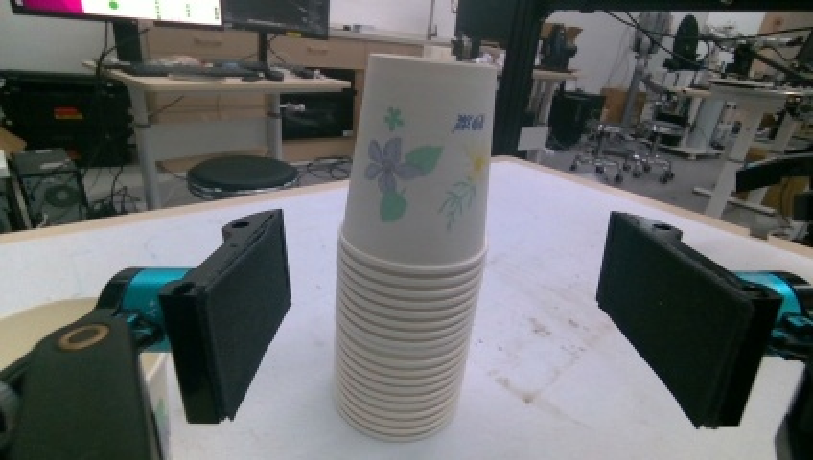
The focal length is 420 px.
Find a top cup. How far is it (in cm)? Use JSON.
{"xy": [418, 177], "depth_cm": 16.1}
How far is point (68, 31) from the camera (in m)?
2.211
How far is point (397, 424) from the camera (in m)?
0.206
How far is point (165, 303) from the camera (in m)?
0.063
